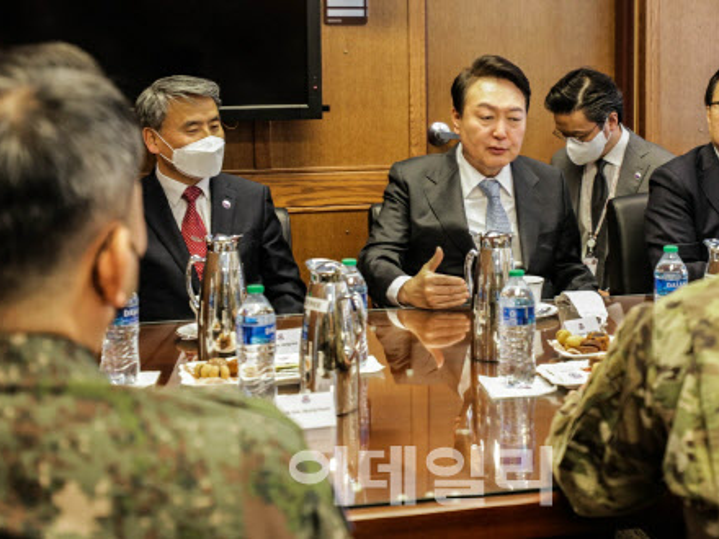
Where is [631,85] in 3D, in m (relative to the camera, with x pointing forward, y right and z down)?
(4.87, 1.39, -0.94)

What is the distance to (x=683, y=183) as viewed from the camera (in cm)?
311

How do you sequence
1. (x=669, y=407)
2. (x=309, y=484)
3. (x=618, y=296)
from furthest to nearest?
1. (x=618, y=296)
2. (x=669, y=407)
3. (x=309, y=484)

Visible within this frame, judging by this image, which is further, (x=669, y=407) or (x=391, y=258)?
(x=391, y=258)

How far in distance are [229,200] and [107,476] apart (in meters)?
2.30

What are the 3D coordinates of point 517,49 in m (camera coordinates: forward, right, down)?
(4.88, 0.80, -1.12)

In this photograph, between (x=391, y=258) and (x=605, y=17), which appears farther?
(x=605, y=17)

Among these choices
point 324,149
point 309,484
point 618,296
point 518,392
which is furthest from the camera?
point 324,149

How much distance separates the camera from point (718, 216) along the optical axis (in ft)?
10.0

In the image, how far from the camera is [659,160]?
4133mm

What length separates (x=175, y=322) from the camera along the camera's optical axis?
103 inches

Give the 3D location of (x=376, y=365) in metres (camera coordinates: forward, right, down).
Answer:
(2.07, 0.04, 0.21)

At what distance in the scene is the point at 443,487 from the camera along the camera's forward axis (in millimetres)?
1396

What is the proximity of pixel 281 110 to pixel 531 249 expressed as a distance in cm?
173

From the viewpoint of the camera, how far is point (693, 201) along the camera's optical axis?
3.11 metres

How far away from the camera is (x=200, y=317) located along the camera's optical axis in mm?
2191

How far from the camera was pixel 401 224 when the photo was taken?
10.5 ft

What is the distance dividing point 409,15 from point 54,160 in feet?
13.0

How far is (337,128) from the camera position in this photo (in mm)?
4641

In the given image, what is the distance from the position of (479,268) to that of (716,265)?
723mm

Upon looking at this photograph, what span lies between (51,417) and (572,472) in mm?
795

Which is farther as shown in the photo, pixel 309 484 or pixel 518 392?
pixel 518 392

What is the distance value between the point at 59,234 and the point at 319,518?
349 millimetres
